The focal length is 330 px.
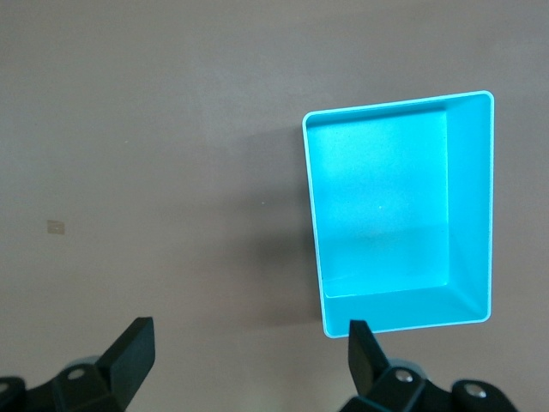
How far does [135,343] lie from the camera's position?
12.9 cm

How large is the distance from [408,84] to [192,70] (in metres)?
0.329

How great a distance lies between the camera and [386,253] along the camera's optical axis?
0.557 metres

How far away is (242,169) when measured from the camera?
1.745 feet

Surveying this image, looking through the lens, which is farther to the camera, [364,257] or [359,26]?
[364,257]

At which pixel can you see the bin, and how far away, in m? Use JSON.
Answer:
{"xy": [400, 215], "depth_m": 0.542}

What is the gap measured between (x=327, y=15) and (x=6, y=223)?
620 mm

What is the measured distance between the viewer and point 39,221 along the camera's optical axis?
1.822 ft

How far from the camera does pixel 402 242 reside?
1.811ft

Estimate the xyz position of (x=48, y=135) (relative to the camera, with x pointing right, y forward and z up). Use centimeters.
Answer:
(-36.4, 52.5, 11.5)

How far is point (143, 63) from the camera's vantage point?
0.500 metres

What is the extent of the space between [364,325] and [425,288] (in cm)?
48.9

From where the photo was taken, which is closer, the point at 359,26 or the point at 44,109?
the point at 359,26

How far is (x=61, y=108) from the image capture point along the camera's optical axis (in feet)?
1.693

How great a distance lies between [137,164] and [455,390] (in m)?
0.530

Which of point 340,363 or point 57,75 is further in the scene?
point 340,363

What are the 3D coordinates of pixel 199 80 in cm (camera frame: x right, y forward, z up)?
(-11.8, 50.4, 19.4)

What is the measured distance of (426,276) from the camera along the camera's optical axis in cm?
56.4
